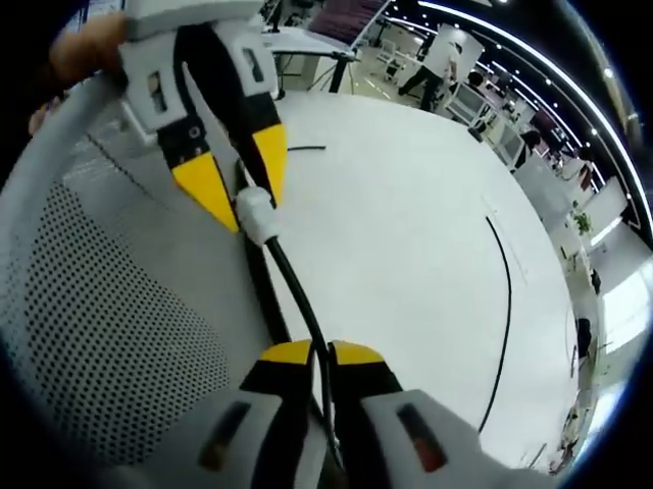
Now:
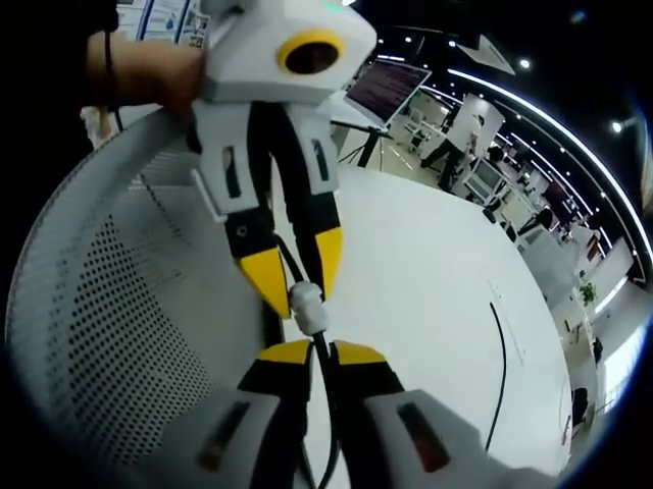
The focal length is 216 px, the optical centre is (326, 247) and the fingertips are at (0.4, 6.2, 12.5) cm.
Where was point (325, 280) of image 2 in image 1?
[272, 182]
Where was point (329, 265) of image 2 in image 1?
[273, 165]
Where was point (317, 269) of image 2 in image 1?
[261, 171]
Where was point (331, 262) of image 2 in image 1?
[275, 161]
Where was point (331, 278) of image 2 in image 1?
[278, 179]
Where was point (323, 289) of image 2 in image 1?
[272, 193]
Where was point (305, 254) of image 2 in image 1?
[246, 157]
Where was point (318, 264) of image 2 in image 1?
[261, 165]
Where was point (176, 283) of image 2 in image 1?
[148, 239]
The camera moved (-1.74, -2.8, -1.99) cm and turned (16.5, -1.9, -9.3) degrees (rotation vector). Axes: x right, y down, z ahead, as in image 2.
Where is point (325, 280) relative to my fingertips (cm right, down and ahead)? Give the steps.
Match in image 1: (272, 182)
Lens distortion: too large to triangulate
Depth by eye ≈ 13.3 cm
Right of the camera = (x − centre x) × depth / focal length = (325 − 326) × 13.3 / 216 = -0.1 cm
Down from the camera = (y − centre y) × depth / focal length = (280 − 247) × 13.3 / 216 = 2.0 cm
From the fingertips = (right, down, depth) − fingertips = (-0.1, 2.0, 13.3) − (0.4, 6.2, 12.5) = (-0.5, -4.2, 0.8) cm
Between the fingers? no
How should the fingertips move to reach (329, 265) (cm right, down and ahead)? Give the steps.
Match in image 1: (273, 165)
Lens distortion: too large to triangulate
Depth by eye ≈ 13.2 cm
Right of the camera = (x − centre x) × depth / focal length = (329 − 326) × 13.2 / 216 = 0.2 cm
Down from the camera = (y − centre y) × depth / focal length = (265 − 247) × 13.2 / 216 = 1.1 cm
From the fingertips = (right, down, depth) − fingertips = (0.2, 1.1, 13.2) − (0.4, 6.2, 12.5) = (-0.2, -5.1, 0.7) cm
Between the fingers? no
